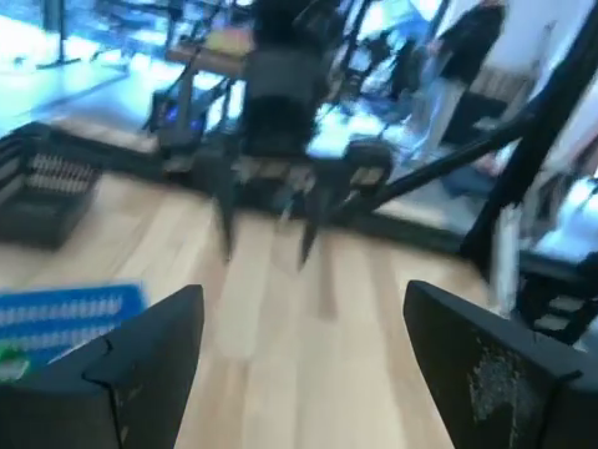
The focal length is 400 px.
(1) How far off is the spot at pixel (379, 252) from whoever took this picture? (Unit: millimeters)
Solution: 609 mm
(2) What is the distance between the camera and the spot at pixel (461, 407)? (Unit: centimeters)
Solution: 8.4 cm
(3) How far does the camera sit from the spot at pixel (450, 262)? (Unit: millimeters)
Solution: 641 mm
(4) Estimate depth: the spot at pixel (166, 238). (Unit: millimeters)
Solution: 492 mm
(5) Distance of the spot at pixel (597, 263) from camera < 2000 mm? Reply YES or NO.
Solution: YES
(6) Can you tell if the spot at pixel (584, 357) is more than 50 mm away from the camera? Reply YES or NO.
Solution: YES
